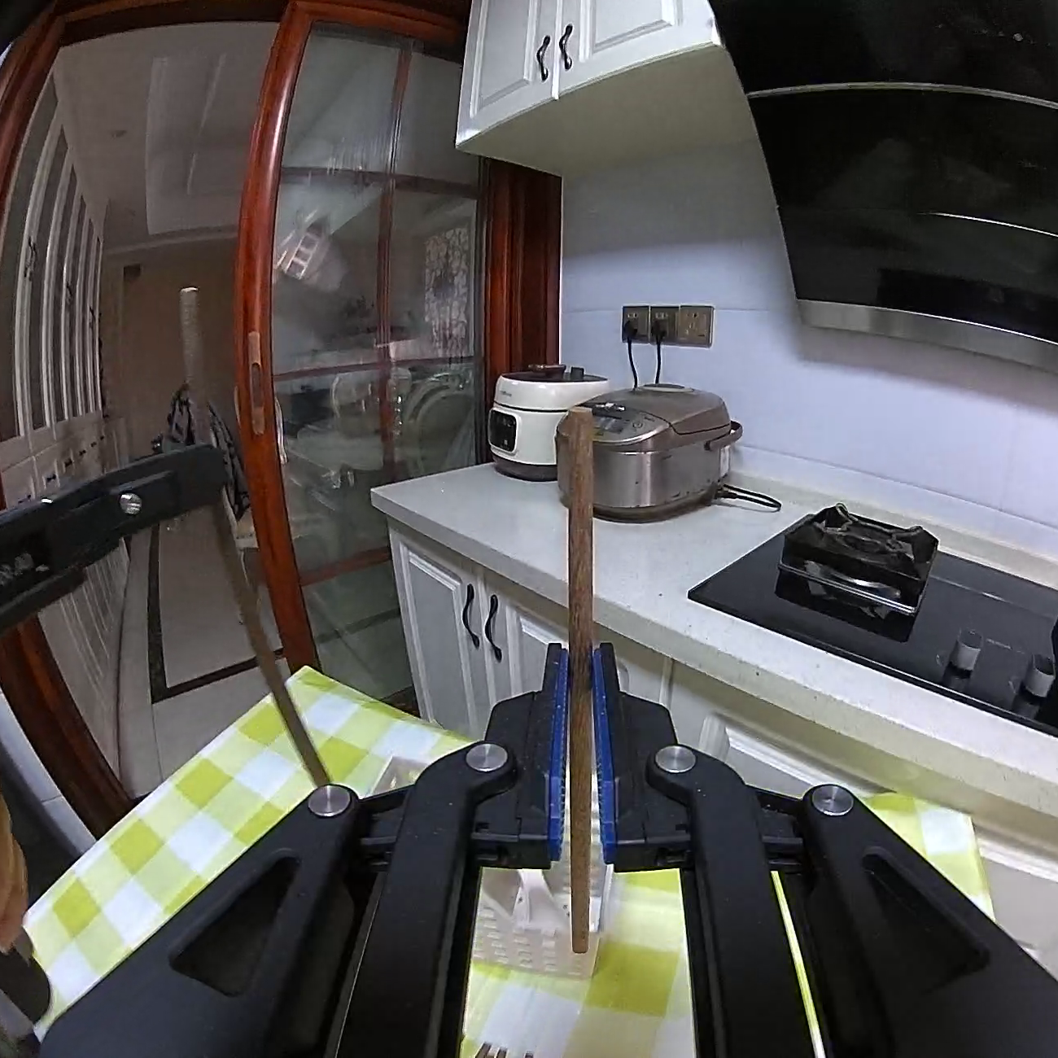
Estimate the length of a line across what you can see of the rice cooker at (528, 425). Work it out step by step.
True size ≈ 28.1 cm
Opposite edges: (501, 470), (565, 366)
Apparent size = √((565 - 501)² + (470 - 366)²) = 122 px
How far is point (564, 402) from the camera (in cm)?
103.9
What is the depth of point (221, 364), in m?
3.88
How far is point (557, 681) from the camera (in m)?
0.11
